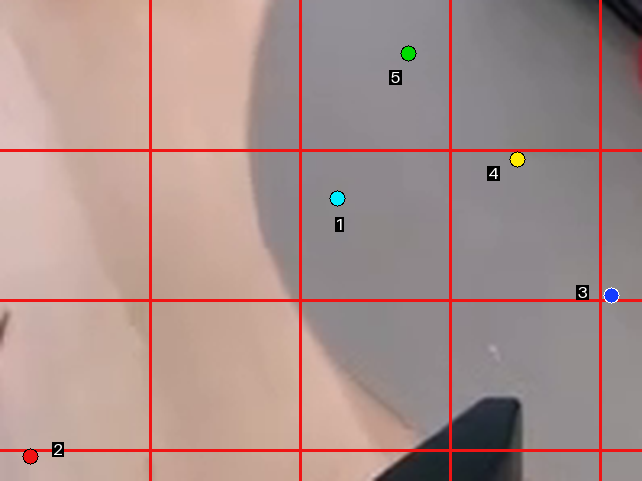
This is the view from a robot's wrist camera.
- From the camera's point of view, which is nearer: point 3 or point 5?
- point 3
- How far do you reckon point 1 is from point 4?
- 0.060 m
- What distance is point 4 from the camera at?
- 0.293 m
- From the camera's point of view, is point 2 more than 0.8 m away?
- nope
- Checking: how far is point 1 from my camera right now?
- 0.326 m
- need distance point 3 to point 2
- 0.186 m
